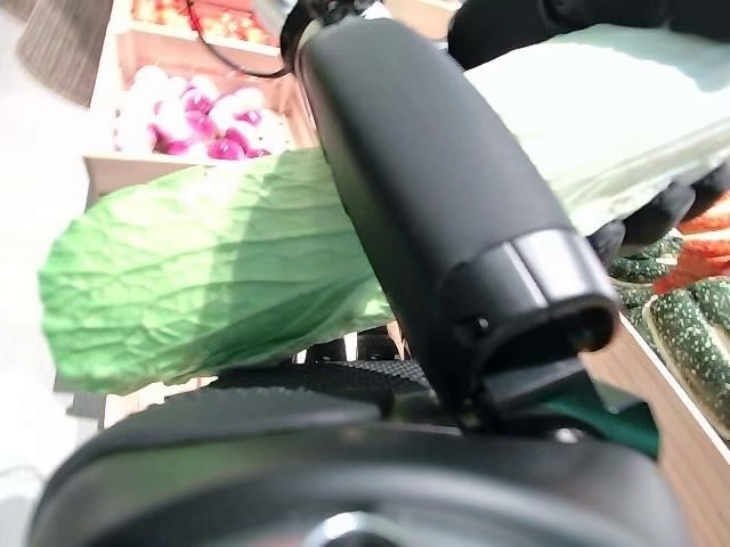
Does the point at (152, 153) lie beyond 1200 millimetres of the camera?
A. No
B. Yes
A

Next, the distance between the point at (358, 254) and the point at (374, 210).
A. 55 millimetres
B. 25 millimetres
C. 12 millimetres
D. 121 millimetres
B

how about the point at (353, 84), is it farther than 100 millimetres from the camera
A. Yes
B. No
B

